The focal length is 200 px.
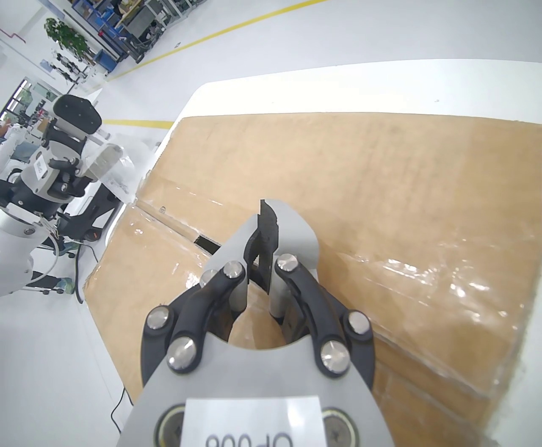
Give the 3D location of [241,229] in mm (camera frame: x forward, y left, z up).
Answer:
(111, 13, -8)

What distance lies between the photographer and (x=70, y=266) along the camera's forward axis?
1882mm

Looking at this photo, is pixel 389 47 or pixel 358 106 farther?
pixel 389 47

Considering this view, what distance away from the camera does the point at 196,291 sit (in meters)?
0.076

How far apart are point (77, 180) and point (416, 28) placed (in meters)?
1.704

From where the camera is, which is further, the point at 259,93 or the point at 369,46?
the point at 369,46

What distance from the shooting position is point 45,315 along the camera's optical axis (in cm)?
184.9

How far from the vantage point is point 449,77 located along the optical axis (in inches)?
10.25

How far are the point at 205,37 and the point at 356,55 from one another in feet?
7.611

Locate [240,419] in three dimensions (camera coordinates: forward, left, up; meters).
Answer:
(0.043, 0.005, -0.047)

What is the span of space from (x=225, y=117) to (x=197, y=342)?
0.636 ft

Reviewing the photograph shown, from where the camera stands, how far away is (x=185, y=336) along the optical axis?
2.38 inches

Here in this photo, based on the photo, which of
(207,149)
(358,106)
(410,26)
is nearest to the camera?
(207,149)

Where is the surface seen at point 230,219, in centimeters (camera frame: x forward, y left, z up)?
(15.6, 2.6, -0.3)

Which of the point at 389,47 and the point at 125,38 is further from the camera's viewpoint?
the point at 125,38

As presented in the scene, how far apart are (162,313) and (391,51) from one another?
1577 millimetres

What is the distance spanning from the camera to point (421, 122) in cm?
10.7

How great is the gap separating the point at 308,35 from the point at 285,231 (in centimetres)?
200.4

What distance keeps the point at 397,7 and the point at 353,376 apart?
196.9cm

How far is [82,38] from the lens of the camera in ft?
12.064

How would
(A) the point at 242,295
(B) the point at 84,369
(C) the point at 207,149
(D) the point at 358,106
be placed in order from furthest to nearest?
1. (B) the point at 84,369
2. (D) the point at 358,106
3. (C) the point at 207,149
4. (A) the point at 242,295

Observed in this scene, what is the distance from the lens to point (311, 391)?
0.049 metres

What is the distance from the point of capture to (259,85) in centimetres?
48.2
